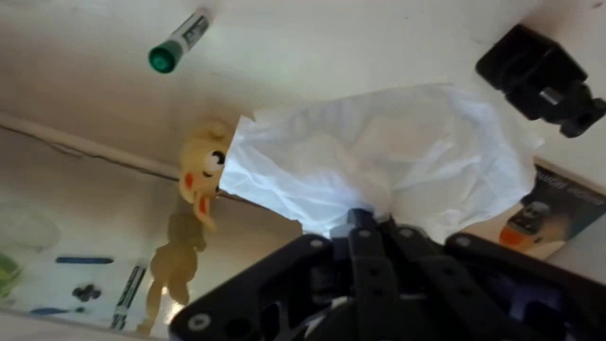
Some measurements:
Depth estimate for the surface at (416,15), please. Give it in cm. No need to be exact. 34
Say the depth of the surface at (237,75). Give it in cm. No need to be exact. 38
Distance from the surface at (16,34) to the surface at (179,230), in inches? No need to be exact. 11
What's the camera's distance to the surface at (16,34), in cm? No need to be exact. 35
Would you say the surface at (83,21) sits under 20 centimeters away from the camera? nope
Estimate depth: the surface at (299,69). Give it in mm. 373
